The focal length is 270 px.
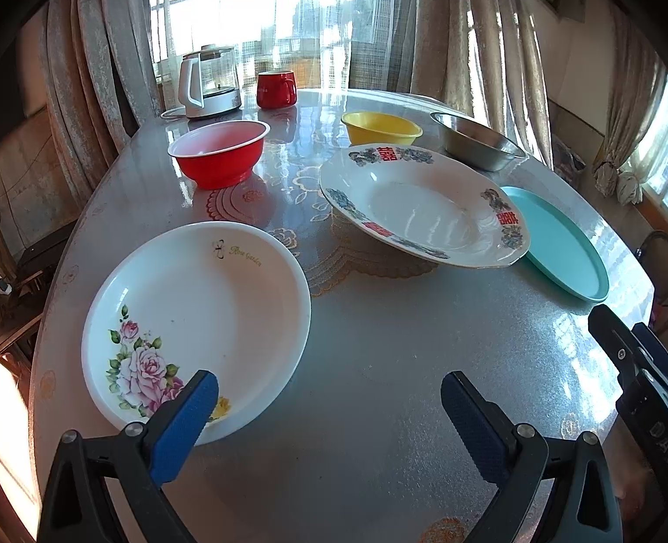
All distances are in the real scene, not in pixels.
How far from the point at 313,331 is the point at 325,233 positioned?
9.0cm

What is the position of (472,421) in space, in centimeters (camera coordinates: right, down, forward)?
(4.9, 5.1, 7.3)

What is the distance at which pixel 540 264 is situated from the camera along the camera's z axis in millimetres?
200

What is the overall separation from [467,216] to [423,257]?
124mm

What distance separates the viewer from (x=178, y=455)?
60 millimetres

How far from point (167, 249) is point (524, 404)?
270 mm

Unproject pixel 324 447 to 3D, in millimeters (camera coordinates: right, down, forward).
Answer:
(-5, 87, 113)

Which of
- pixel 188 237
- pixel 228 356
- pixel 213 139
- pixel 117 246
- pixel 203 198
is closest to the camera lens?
pixel 228 356

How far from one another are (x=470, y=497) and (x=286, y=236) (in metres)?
0.223

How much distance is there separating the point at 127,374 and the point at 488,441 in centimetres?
17.9

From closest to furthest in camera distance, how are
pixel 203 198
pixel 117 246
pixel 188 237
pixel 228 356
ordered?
pixel 228 356
pixel 188 237
pixel 117 246
pixel 203 198

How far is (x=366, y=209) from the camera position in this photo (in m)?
0.224

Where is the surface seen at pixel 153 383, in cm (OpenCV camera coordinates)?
(-10.3, 6.1, 11.6)

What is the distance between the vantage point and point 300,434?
11.7 centimetres

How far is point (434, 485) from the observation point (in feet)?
0.324

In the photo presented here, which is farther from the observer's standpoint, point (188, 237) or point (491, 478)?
point (188, 237)

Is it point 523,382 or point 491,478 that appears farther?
point 523,382

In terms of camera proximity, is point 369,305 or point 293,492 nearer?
point 293,492

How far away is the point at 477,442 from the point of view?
0.067 meters

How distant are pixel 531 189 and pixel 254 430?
498 millimetres

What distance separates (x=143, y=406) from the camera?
10.4 centimetres

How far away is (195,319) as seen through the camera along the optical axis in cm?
14.9

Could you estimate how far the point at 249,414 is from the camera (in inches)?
3.87
